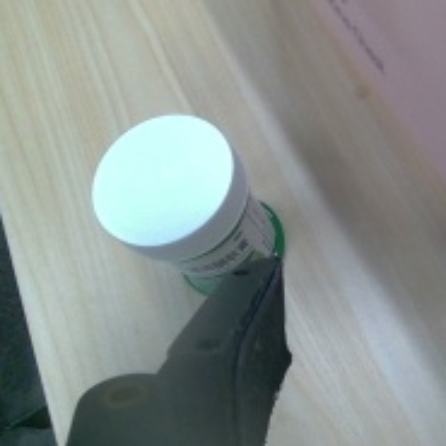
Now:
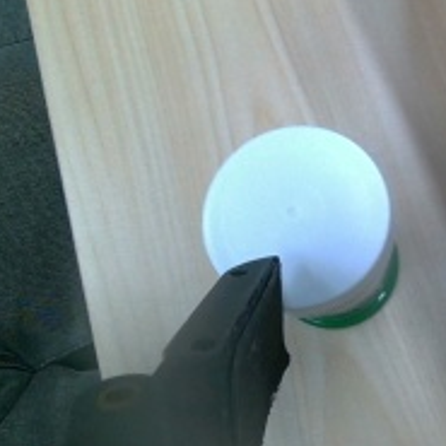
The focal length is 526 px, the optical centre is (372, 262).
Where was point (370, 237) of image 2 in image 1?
[217, 187]
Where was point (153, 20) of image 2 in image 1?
[69, 85]
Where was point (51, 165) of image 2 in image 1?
[1, 233]
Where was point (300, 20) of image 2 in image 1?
[189, 66]
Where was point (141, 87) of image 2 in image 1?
[62, 138]
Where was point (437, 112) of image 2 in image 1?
[306, 118]
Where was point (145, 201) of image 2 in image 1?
[70, 227]
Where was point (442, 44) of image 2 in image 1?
[305, 67]
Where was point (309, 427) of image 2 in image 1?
hidden
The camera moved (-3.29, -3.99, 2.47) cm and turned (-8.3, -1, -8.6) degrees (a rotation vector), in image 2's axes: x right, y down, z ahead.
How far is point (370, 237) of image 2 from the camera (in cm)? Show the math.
Match in image 1: (217, 187)
Lens distortion: small
Corrected for the turn = (217, 187) rotated by (8.3, 1, 8.6) degrees = (241, 85)
Shift in y = 85 - 237 = -152 px
Pixels from centre = 85 - 262 = -177 px
Depth = (focal length × move down - pixels from centre × move ahead) / shift = (526 × (-3.99) - (-177) × 2.47) / (-152) = (-2098.74 - (-437.19)) / (-152) = -1661.55 / (-152) = 10.9 cm
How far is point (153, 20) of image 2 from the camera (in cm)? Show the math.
Match in image 1: (69, 85)
Lens distortion: small
Corrected for the turn = (69, 85) rotated by (8.3, 1, 8.6) degrees = (98, -49)
Shift in y = -49 - 20 = -69 px
Pixels from centre = -49 - 262 = -311 px
Depth = (focal length × move down - pixels from centre × move ahead) / shift = (526 × (-3.99) - (-311) × 2.47) / (-69) = (-2098.74 - (-768.17)) / (-69) = -1330.57 / (-69) = 19.3 cm
